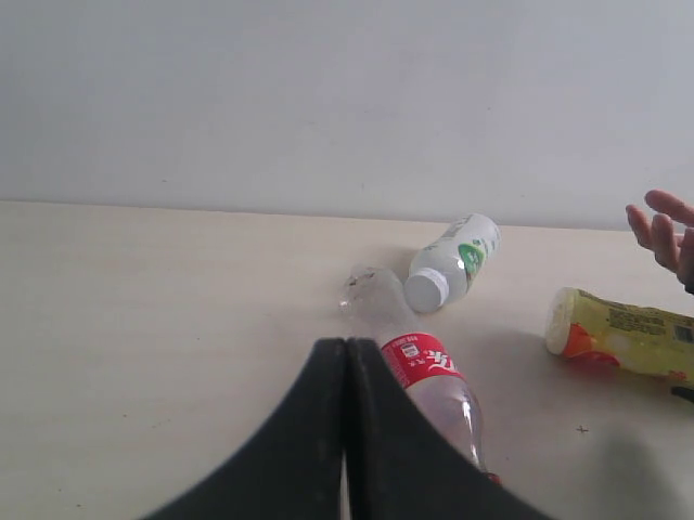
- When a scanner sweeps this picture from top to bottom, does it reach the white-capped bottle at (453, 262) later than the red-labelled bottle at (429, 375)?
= no
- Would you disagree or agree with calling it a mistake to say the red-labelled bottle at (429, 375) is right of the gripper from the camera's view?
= disagree
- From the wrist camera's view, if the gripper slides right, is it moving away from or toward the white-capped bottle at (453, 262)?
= toward
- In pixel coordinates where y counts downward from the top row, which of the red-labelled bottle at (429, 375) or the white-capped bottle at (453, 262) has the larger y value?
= the red-labelled bottle
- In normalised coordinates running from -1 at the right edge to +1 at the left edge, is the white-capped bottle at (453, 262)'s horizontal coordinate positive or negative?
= negative
